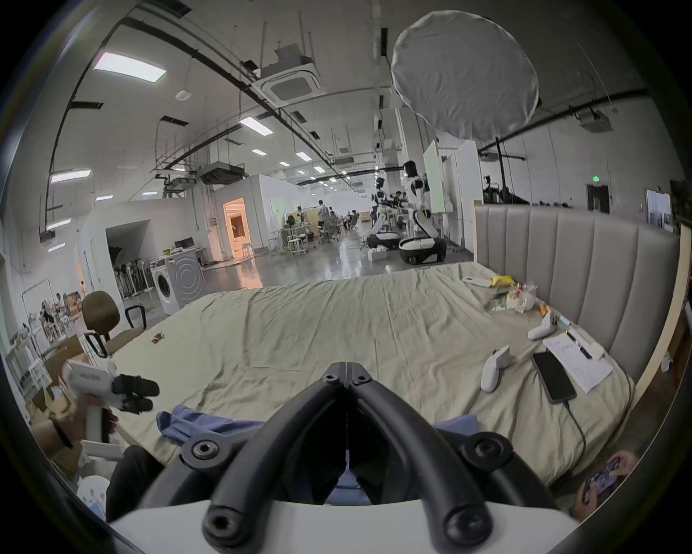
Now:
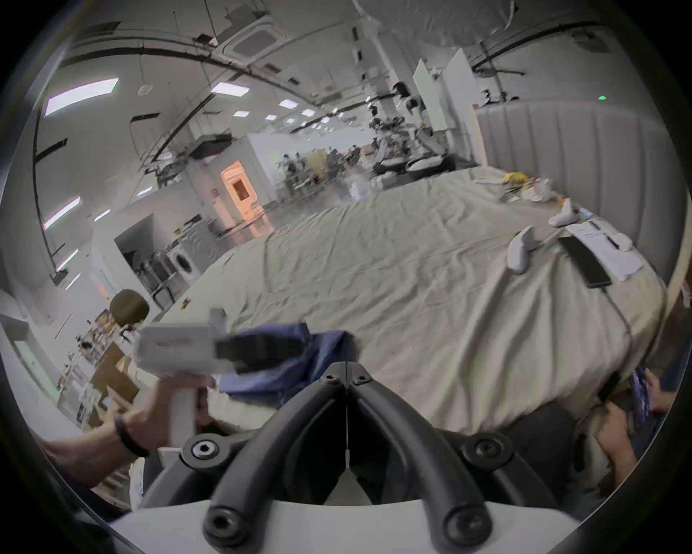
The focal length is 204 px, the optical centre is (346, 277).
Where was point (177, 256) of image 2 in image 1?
[159, 276]
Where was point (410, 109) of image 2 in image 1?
[414, 190]
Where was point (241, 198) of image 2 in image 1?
[235, 235]
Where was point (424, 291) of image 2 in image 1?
hidden
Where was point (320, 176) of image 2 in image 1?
[315, 235]
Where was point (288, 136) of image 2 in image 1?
[295, 186]
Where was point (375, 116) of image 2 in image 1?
[380, 189]
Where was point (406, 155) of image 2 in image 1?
[400, 230]
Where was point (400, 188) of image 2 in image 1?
[390, 274]
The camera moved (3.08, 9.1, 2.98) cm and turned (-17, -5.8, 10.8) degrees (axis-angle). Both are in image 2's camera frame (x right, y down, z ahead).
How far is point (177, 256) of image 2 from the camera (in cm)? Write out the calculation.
In image 1: (159, 276)
Lens distortion: too large to triangulate
Depth ≈ 227.9 cm
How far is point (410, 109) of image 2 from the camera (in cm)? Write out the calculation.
In image 1: (414, 190)
Lens distortion: too large to triangulate
Depth ≈ 202.0 cm
